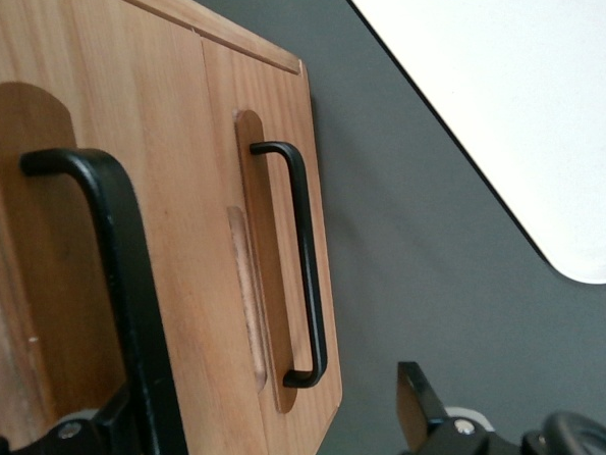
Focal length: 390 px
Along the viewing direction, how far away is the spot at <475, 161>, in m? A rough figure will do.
roughly 0.32 m

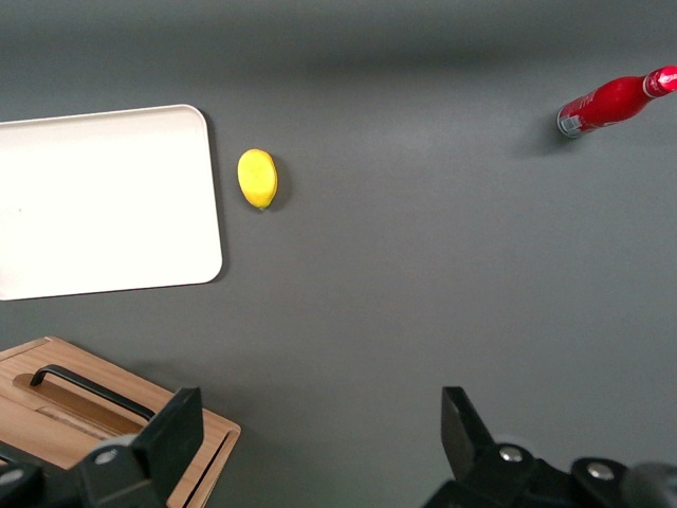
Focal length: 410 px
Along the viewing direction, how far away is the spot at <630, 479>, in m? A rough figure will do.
roughly 0.09 m

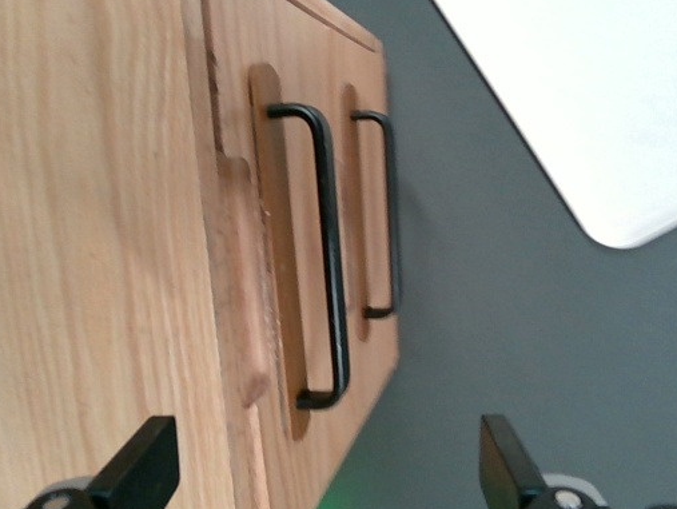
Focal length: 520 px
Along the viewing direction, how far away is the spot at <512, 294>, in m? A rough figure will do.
roughly 0.51 m

